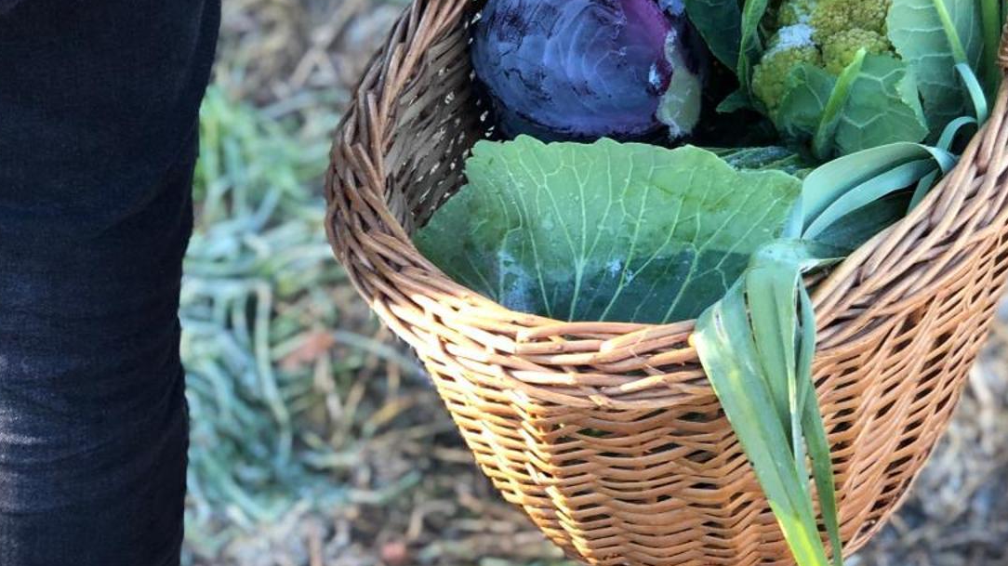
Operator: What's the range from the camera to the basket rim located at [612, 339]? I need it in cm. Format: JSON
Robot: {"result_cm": 102.5}
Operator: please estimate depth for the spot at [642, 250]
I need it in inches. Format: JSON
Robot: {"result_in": 44.0}
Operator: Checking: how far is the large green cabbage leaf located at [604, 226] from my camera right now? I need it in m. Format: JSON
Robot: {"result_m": 1.112}
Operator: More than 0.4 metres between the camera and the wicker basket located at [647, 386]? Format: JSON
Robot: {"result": true}
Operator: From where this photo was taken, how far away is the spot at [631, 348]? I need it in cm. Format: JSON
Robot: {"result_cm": 102.4}
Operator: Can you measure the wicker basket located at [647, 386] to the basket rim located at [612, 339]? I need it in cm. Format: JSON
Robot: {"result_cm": 2.3}
